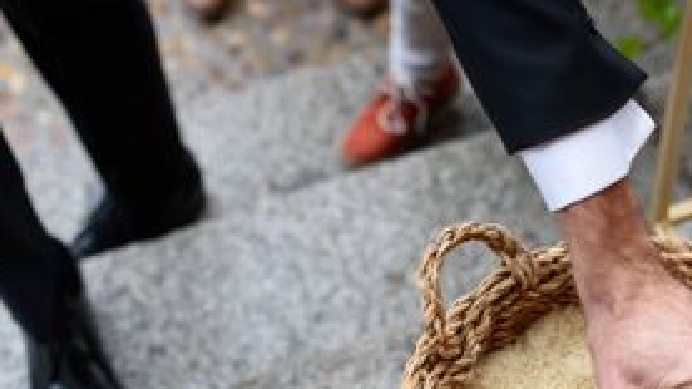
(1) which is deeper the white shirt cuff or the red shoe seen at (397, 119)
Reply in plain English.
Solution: It would be the red shoe.
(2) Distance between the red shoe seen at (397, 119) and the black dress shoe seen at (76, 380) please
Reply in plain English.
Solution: Looks like 0.54m.
